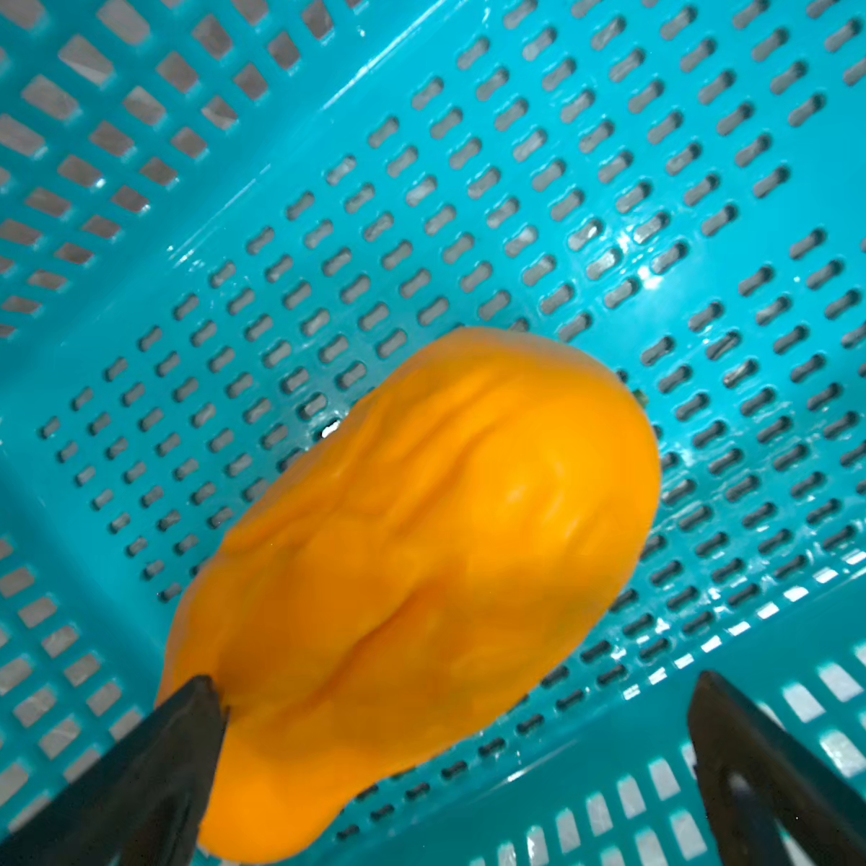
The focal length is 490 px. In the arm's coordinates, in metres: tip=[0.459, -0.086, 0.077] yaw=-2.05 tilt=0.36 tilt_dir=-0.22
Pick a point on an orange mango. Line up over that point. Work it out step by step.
Orange mango: at (418, 584)
Where the gripper would land: (458, 698)
Offset right in the image ≈ -0.007 m
Offset up in the image ≈ 0.024 m
Image right, in the arm's axes = (cos(yaw), sin(yaw)) = (cos(-2.05), sin(-2.05)) = (-0.461, -0.887)
Image up, in the arm's axes = (-sin(yaw), cos(yaw)) = (0.887, -0.461)
Move = offset right × image right + offset up × image up = -0.007 × (-0.461, -0.887) + 0.024 × (0.887, -0.461) = (0.025, -0.005) m
Target = tip + move = (0.459, -0.086) + (0.025, -0.005) = (0.484, -0.091) m
Length of the move = √(0.025² + (-0.005)²) = 0.025 m
Lined up before moving (within 0.02 m)? 0.025 ≥ 0.02, so no
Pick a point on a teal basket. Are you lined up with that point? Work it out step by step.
Teal basket: at (4, 189)
Where the gripper would land: (458, 698)
Offset right in the image ≈ -0.101 m
Offset up in the image ≈ 0.096 m
Image right, in the arm's axes = (cos(yaw), sin(yaw)) = (cos(-2.05), sin(-2.05)) = (-0.461, -0.887)
Image up, in the arm's axes = (-sin(yaw), cos(yaw)) = (0.887, -0.461)
Move = offset right × image right + offset up × image up = -0.101 × (-0.461, -0.887) + 0.096 × (0.887, -0.461) = (0.132, 0.045) m
Target = tip + move = (0.459, -0.086) + (0.132, 0.045) = (0.591, -0.041) m
Length of the move = √(0.132² + 0.045²) = 0.139 m
Lined up (within 0.02 m)? 0.139 ≥ 0.02, so no
